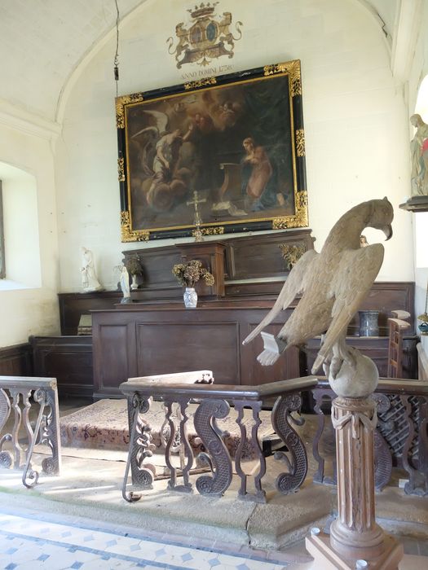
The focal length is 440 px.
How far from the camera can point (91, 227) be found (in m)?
6.99

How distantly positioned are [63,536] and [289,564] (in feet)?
4.13

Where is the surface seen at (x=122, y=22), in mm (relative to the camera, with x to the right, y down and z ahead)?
(-1382, -3980, 6637)

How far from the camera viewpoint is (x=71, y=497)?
272 centimetres

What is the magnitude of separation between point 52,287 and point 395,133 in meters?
5.48

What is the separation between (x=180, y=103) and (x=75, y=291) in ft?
10.9

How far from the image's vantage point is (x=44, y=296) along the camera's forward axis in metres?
6.90

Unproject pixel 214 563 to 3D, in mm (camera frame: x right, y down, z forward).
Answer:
(0, 1371, 2152)

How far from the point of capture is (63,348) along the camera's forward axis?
629 cm

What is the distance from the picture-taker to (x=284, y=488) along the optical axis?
8.41 feet

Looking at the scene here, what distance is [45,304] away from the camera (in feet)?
22.7

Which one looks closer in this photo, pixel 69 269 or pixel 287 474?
pixel 287 474

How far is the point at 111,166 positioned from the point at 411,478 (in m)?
5.96

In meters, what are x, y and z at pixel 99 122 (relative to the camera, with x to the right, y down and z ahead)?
(-1.83, -2.58, 6.96)

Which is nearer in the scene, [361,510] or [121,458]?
[361,510]

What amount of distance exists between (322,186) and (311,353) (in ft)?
7.62

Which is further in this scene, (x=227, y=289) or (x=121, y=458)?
(x=227, y=289)

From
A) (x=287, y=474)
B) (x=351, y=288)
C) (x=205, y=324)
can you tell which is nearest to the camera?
(x=351, y=288)

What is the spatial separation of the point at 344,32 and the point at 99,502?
235 inches

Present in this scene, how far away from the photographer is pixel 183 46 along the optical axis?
643 cm

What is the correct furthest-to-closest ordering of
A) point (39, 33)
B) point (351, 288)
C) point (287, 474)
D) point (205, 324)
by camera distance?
point (39, 33), point (205, 324), point (287, 474), point (351, 288)

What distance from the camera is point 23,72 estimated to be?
6.29 m

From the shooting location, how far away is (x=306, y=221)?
5785mm
